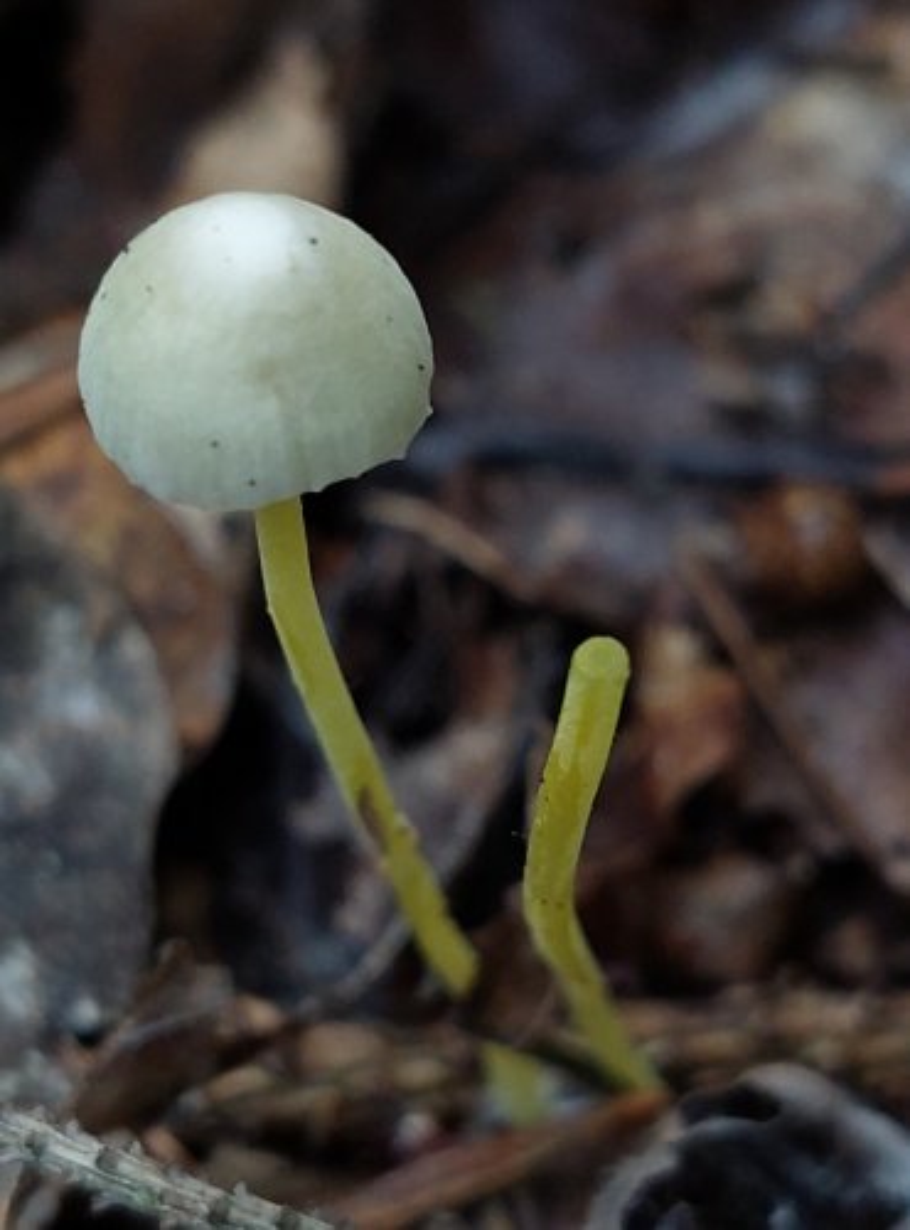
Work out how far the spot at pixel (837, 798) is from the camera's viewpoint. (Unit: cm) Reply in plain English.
I'd estimate 16.8 centimetres.
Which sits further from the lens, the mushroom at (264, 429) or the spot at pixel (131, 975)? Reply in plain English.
The spot at pixel (131, 975).
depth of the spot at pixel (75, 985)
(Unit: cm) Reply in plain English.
It's roughly 15.0 centimetres from the lens.
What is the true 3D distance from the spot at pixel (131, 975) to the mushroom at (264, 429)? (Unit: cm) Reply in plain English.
About 4.8 centimetres, straight-line.
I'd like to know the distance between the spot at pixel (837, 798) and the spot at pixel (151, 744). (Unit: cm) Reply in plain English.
roughly 4.1 centimetres
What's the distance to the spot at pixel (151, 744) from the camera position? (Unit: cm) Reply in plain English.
Close to 16.2 centimetres.
